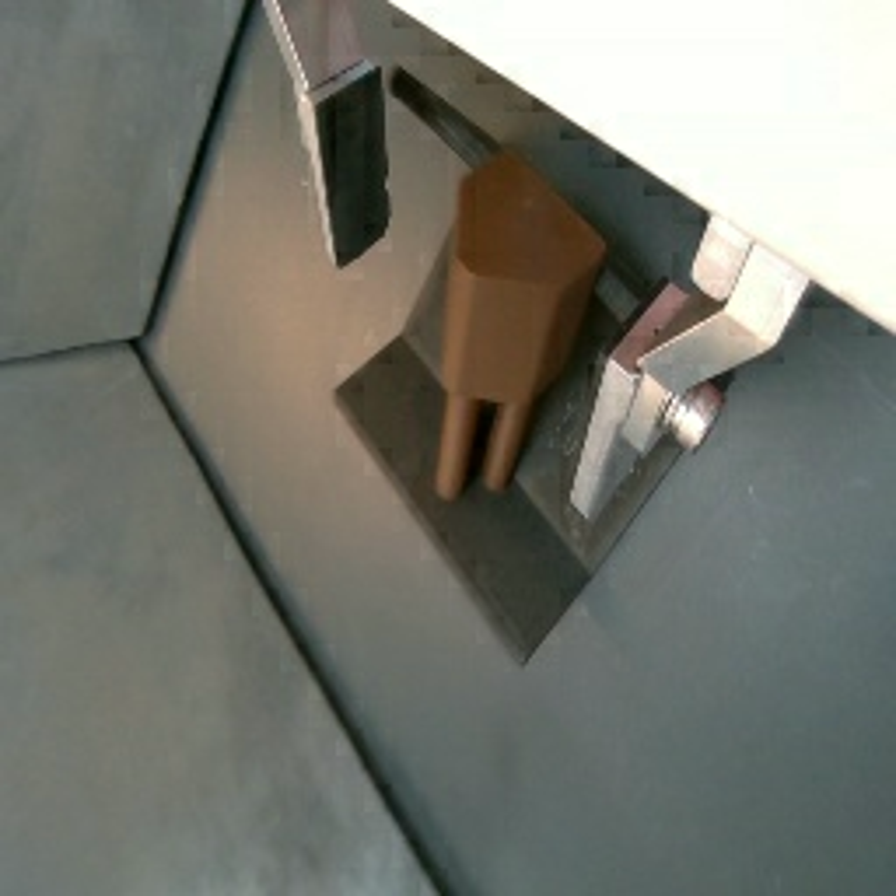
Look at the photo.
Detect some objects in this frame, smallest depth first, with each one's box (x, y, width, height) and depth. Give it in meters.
1. brown plastic plug: [434, 150, 172, 350]; 0.143 m
2. dark gray metal block: [336, 340, 252, 322]; 0.220 m

